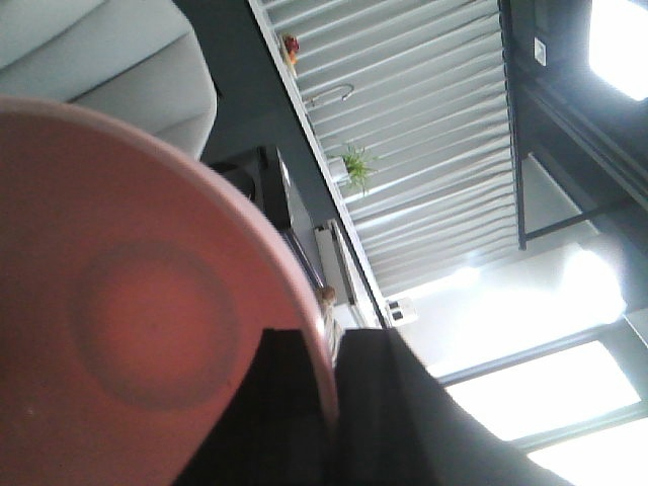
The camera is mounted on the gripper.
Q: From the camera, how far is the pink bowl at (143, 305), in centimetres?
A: The distance from the camera to the pink bowl at (143, 305) is 17.1 centimeters.
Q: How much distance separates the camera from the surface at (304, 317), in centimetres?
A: The surface at (304, 317) sits 10.5 centimeters from the camera.
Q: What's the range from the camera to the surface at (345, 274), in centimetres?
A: The camera depth at the surface at (345, 274) is 242.6 centimeters.
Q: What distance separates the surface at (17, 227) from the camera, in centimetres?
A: The distance from the camera to the surface at (17, 227) comes out to 15.0 centimeters.
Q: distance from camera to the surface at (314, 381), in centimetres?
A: The estimated depth of the surface at (314, 381) from the camera is 9.8 centimeters.
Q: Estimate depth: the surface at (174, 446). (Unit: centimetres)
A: The distance between the lens and the surface at (174, 446) is 16.5 centimeters.
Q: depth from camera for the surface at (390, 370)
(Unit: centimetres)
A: The z-distance from the camera to the surface at (390, 370) is 9.9 centimeters.
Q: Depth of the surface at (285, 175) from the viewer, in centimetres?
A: The distance from the camera to the surface at (285, 175) comes out to 223.1 centimeters.
